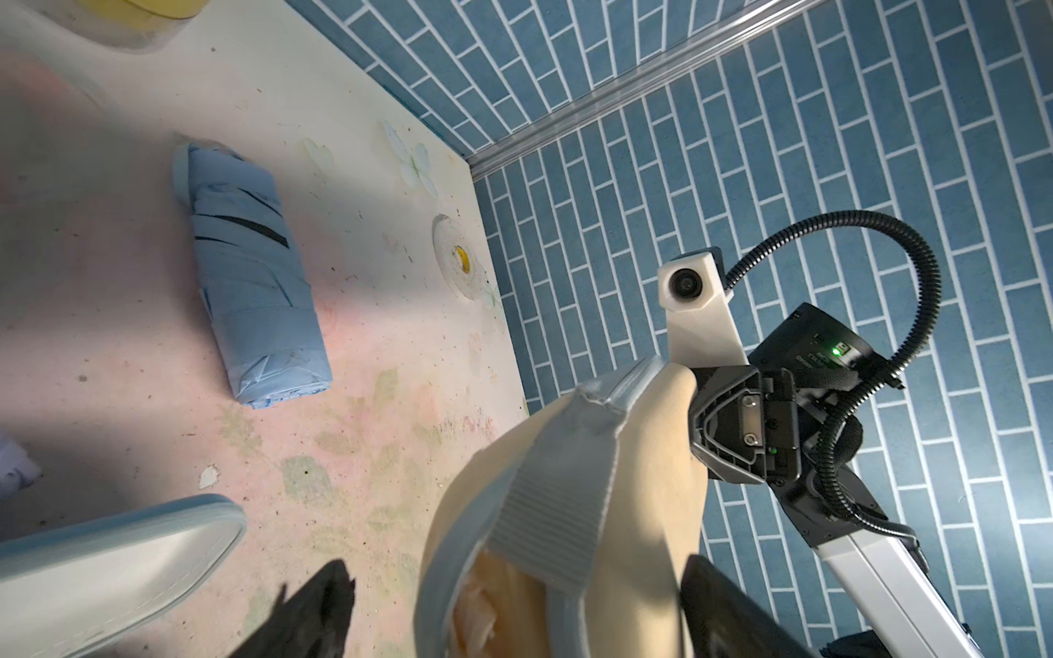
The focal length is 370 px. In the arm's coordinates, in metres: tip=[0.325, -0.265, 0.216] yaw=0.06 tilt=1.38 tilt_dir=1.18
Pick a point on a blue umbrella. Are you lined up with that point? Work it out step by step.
Blue umbrella: at (257, 285)
Where the gripper would land if lowered straight down: (96, 594)
Error right in the image ~ -0.015 m, after correcting for the viewing angle (in raw pixels, the point is right of the landing spot)
Error up in the image ~ 0.152 m
Image right, in the arm's axes = (cos(yaw), sin(yaw)) = (cos(0.06), sin(0.06)) = (0.998, 0.060)
Image up, in the arm's axes = (-sin(yaw), cos(yaw)) = (-0.060, 0.998)
Move = error right * image right + error up * image up = -0.015 * (0.998, 0.060) + 0.152 * (-0.060, 0.998) = (-0.024, 0.151) m
Goal = tip + move = (0.325, -0.265) + (-0.024, 0.151) = (0.301, -0.114) m
Distance to move = sqrt((-0.024)**2 + 0.151**2) = 0.153 m
Lined up (within 0.02 m)? 0.153 >= 0.02, so no
